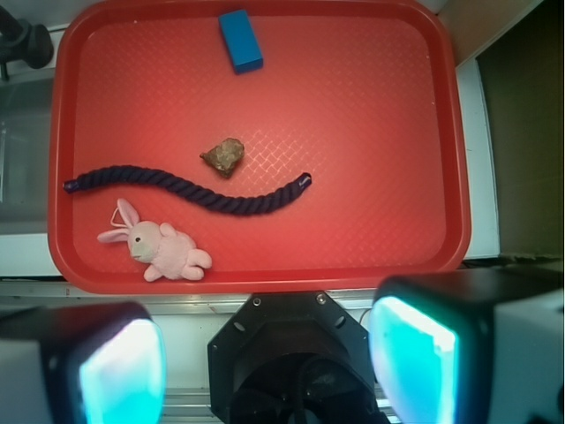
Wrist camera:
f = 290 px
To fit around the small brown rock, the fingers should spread 36 millimetres.
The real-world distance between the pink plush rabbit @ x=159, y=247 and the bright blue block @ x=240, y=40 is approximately 225 millimetres.
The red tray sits 290 millimetres from the camera.
